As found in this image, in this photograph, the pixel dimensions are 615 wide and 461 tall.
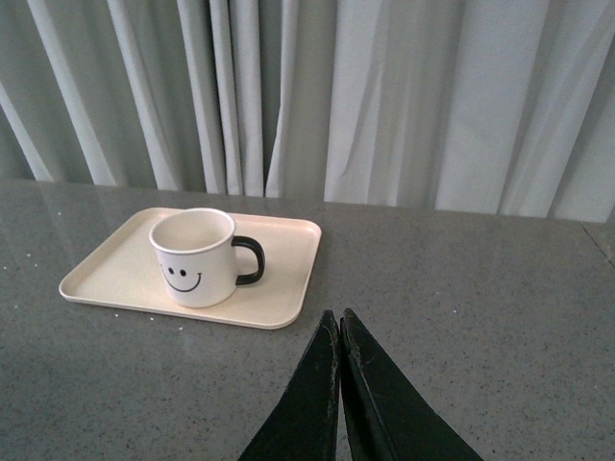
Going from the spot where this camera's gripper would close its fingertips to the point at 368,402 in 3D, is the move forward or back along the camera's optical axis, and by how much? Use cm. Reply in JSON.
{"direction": "back", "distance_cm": 3.1}

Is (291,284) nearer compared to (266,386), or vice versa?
(266,386)

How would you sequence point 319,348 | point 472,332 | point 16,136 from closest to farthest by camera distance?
point 319,348 < point 472,332 < point 16,136

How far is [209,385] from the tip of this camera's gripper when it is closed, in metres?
0.31

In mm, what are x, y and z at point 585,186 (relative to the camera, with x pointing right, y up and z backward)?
(429, 75, -585)

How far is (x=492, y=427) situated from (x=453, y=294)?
0.582 ft

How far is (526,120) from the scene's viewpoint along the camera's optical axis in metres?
0.54

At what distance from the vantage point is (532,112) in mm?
535

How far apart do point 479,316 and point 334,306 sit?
16.9cm

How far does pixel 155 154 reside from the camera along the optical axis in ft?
2.28

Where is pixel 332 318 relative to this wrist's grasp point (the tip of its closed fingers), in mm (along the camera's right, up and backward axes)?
(-2, 2, 4)

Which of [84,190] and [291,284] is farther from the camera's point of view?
[84,190]

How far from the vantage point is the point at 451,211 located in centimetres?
66.7

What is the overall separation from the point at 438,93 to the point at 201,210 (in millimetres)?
388

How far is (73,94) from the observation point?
65.0 cm

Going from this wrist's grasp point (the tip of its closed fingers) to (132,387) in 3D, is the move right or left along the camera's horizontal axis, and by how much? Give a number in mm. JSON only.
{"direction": "left", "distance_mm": 175}

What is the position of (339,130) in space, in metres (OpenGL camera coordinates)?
(0.050, 0.166, -0.603)

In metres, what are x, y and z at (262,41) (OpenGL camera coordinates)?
(-0.066, 0.283, -0.556)

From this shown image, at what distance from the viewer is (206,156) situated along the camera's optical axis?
0.67m

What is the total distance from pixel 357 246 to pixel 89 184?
56.1cm

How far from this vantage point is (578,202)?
60.2cm

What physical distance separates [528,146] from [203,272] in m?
0.49

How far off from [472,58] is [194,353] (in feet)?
1.68

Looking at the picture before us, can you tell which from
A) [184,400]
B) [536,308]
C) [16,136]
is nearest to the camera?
[184,400]

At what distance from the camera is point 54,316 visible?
17.41 inches

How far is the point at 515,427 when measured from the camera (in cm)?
32.7

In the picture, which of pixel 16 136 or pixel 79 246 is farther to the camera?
pixel 16 136
